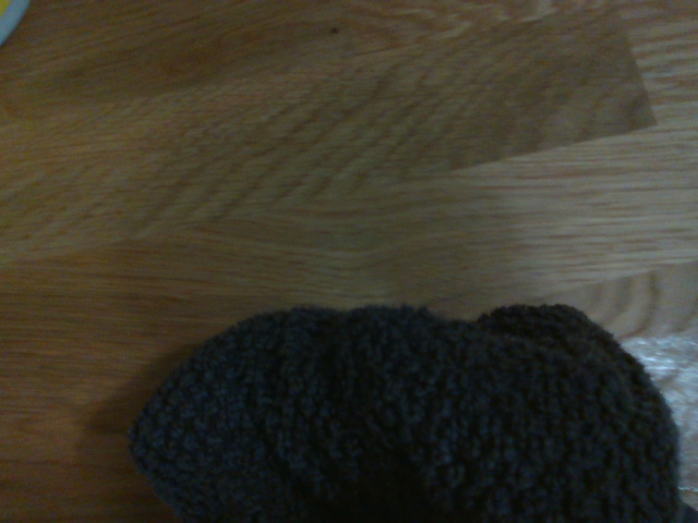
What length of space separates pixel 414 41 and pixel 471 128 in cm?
3.9

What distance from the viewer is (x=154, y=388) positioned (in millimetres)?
212

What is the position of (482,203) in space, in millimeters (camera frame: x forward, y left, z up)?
(231, -46, 18)

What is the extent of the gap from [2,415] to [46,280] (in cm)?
4.4

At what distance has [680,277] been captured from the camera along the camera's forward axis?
0.23 metres

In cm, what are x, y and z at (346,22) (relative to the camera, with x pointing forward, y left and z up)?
(24.5, 0.2, 8.6)

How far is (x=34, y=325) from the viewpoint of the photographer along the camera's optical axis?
0.707ft

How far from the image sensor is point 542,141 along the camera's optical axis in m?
0.24

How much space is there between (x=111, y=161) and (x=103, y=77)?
3.2 centimetres

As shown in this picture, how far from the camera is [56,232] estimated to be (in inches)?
8.78

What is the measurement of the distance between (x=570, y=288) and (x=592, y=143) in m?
0.05

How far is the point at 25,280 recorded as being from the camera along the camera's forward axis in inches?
8.62

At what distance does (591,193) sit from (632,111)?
1.41 inches

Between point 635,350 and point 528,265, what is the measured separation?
44 mm

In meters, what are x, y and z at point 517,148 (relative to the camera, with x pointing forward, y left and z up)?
(0.237, -0.060, 0.038)

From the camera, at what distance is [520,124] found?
0.784 ft

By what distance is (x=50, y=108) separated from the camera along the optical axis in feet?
0.77

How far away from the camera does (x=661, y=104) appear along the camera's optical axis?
24.3 cm
